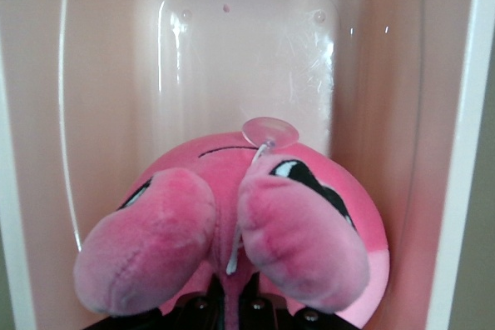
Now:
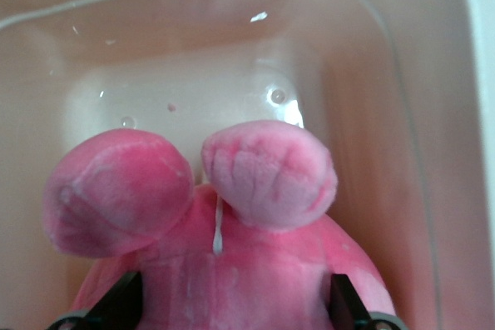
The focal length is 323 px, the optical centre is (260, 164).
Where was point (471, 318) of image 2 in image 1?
[432, 181]
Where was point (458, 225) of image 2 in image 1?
[439, 101]
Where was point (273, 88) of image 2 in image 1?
[316, 9]
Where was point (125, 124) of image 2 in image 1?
[185, 15]
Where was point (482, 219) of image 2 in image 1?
[456, 87]
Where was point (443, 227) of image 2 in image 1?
[428, 109]
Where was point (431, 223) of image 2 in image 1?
[420, 110]
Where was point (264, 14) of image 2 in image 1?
out of view
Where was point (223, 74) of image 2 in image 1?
out of view
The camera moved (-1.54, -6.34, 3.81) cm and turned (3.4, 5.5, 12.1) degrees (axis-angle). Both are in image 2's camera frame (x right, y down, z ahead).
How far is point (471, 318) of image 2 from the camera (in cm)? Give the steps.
Match in image 1: (432, 181)
Lens distortion: small
Corrected for the turn = (432, 181) rotated by (-3.4, -5.5, -12.1) degrees = (396, 167)
Disparity in y = 167 - 318 = -151 px
Pixels from centre = 167 - 164 = 3 px
Depth = (focal length * move down - pixels from centre * move ahead) / disparity = (323 * (-6.34) - 3 * 3.81) / (-151) = (-2047.82 - 11.43) / (-151) = -2059.25 / (-151) = 13.6 cm
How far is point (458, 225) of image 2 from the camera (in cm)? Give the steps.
Match in image 1: (439, 101)
Lens distortion: small
Corrected for the turn = (439, 101) rotated by (-3.4, -5.5, -12.1) degrees = (385, 92)
Disparity in y = 92 - 225 = -133 px
Pixels from centre = 92 - 164 = -72 px
Depth = (focal length * move down - pixels from centre * move ahead) / disparity = (323 * (-6.34) - (-72) * 3.81) / (-133) = (-2047.82 - (-274.32)) / (-133) = -1773.5 / (-133) = 13.3 cm
